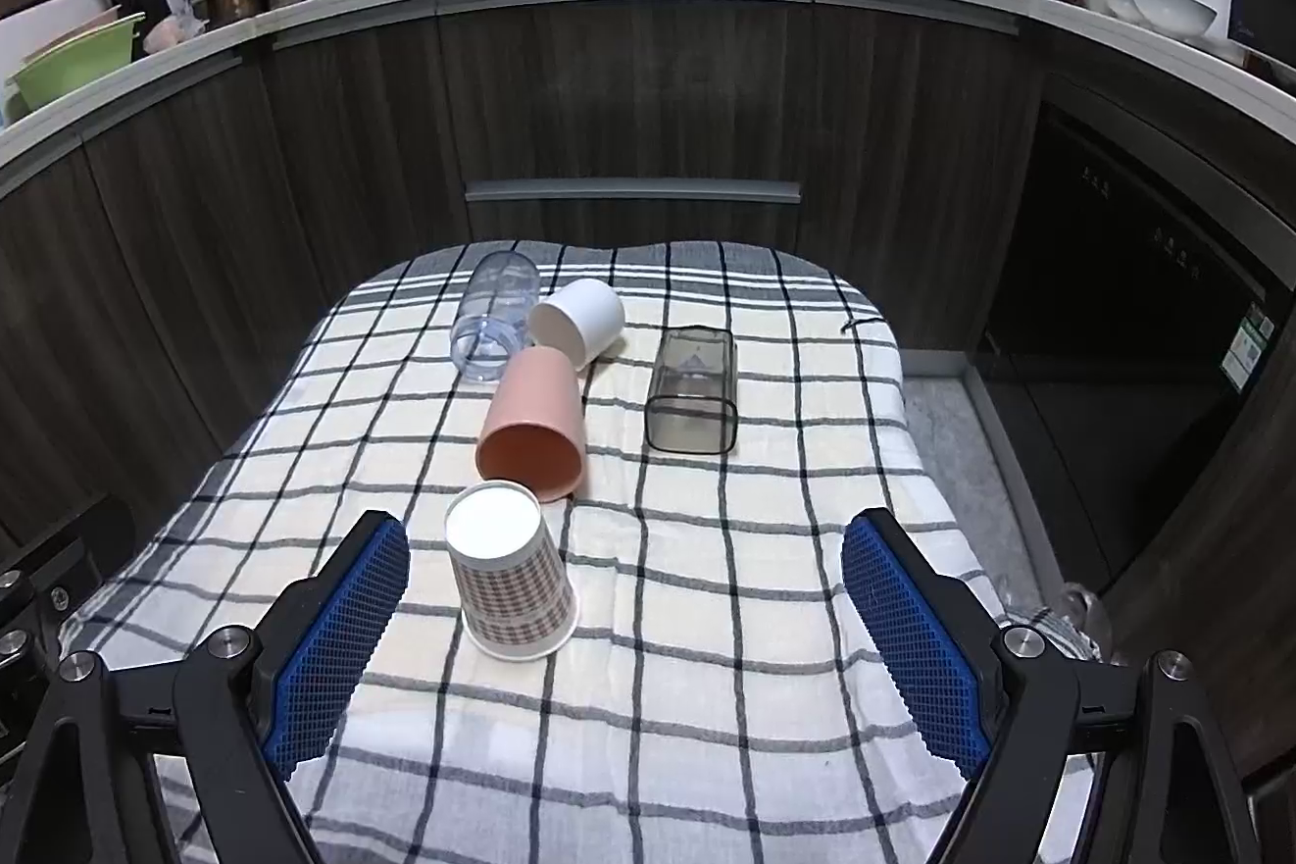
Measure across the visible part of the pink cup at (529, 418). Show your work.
Physical size ≈ 6.8 cm
Edges: (491, 405), (585, 438)
Size in pixels = sqrt((585 - 491)^2 + (438 - 405)^2) = 100 px
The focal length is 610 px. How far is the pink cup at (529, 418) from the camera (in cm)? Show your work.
Distance from the camera = focal length * physical size / size in pixels = 610 * 6.8 / 100 = 41.5 cm
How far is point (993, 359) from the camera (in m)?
1.01
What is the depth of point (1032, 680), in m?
0.06
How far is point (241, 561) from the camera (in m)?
0.36
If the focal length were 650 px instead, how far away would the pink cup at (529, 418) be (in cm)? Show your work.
Distance from the camera = focal length * physical size / size in pixels = 650 * 6.8 / 100 = 44.2 cm
